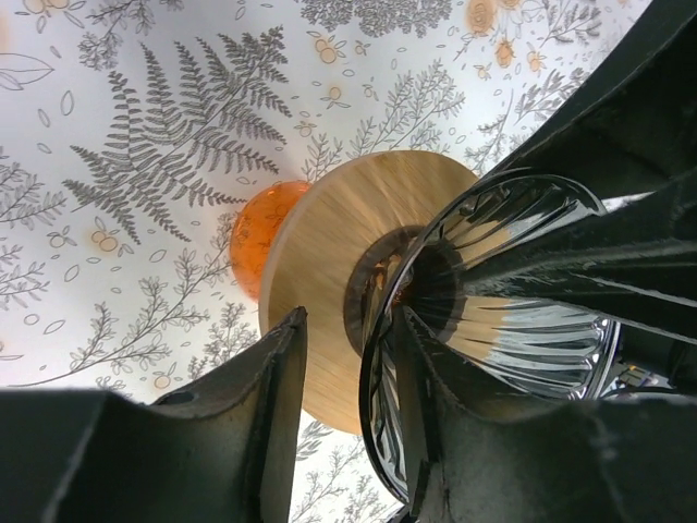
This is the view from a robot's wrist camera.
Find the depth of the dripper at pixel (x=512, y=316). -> ~0.178 metres
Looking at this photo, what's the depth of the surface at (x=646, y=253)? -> ~0.102 metres
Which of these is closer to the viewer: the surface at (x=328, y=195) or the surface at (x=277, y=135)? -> the surface at (x=328, y=195)
